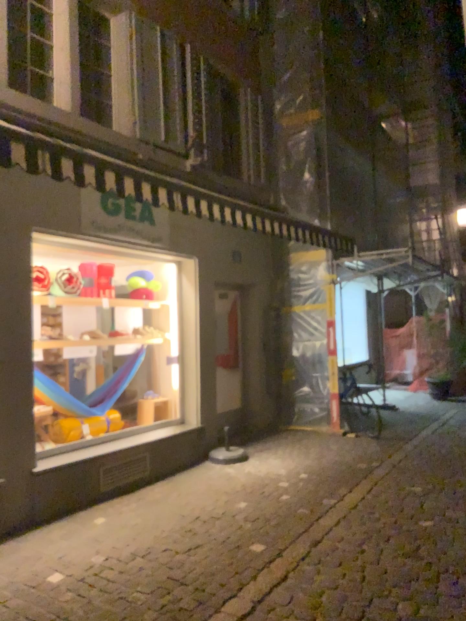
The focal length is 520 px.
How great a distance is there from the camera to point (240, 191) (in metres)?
4.77

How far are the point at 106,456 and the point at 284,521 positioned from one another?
1743mm

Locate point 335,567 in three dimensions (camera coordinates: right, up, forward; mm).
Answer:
(673, -1727, 3416)

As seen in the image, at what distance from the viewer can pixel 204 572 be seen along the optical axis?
11.1 feet

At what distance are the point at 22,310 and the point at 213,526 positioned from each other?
232 cm

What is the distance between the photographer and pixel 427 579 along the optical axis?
322cm

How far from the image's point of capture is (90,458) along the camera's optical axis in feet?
15.4

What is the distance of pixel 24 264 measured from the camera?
4305 mm

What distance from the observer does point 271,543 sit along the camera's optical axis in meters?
3.80

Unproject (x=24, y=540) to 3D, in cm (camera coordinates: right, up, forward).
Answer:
(-154, -176, 388)

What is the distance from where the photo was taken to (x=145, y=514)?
4375 mm

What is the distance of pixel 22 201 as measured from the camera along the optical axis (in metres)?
4.35

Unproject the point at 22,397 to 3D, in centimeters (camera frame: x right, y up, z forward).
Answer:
(-170, -76, 423)

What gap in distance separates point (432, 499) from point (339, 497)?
2.55 ft

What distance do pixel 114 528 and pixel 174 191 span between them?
8.75 feet

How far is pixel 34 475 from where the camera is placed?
424cm
